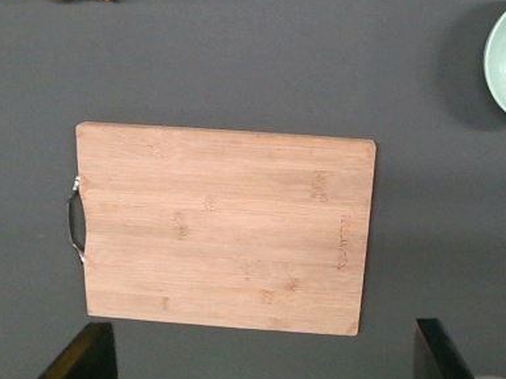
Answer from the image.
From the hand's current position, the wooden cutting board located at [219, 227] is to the left.
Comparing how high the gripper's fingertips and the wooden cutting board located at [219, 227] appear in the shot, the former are lower.
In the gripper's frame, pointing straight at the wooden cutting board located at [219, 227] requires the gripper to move down.
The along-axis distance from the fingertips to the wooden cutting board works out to 416 millimeters.
